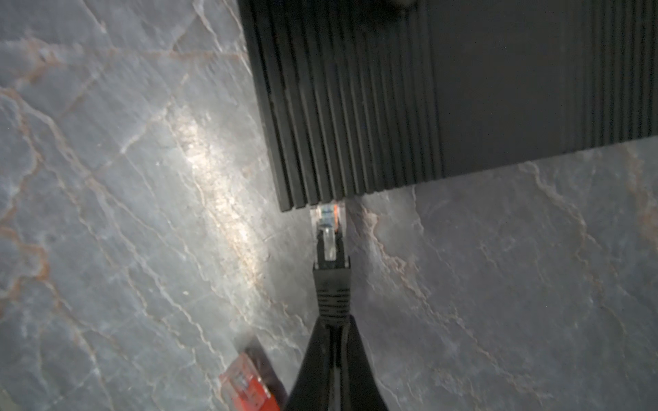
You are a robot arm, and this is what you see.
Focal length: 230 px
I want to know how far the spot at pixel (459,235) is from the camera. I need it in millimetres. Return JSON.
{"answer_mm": 102}
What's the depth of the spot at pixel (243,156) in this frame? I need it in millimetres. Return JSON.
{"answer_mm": 91}
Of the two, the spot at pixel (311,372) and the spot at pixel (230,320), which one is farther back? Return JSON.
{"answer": "spot at pixel (230,320)"}
